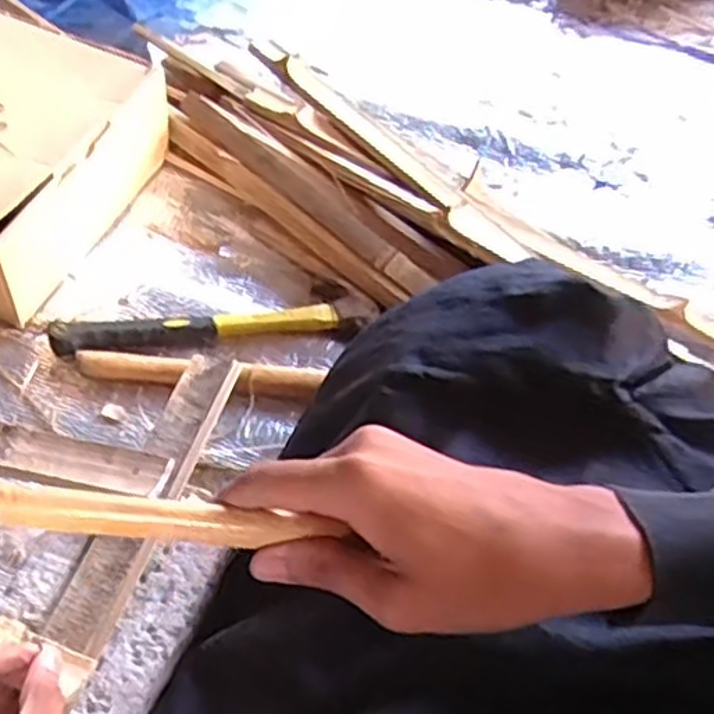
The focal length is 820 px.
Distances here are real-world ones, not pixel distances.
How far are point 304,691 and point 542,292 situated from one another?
10.41 inches

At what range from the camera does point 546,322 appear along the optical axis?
0.489 meters

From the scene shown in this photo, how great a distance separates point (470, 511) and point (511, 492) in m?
0.029

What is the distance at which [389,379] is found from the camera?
49.7 cm

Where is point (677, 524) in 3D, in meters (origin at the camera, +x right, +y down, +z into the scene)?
(0.130, 0.070, 0.350)

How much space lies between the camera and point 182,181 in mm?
798

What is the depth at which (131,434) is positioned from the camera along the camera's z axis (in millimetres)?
636

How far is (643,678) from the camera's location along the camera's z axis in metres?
0.390

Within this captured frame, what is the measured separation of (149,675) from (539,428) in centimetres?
25.9

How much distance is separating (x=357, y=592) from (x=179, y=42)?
752 millimetres

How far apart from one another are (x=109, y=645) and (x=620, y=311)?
0.351 metres

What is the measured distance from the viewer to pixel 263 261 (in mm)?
761

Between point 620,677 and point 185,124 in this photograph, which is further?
point 185,124

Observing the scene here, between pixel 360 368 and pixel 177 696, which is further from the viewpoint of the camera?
pixel 360 368

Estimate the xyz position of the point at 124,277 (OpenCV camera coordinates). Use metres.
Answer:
(-0.212, -0.072, 0.728)

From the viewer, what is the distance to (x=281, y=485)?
1.099ft

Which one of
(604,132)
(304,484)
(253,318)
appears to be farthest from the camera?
(604,132)

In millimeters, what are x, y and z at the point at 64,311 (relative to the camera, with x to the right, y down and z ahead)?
(-259, -40, 701)

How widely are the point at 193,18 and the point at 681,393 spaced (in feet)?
2.320

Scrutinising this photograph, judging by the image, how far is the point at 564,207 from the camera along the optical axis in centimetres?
81.5

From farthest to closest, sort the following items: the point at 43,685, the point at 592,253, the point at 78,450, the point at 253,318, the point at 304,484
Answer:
the point at 592,253
the point at 253,318
the point at 78,450
the point at 43,685
the point at 304,484

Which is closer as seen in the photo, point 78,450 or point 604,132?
point 78,450

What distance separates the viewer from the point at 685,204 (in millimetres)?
812
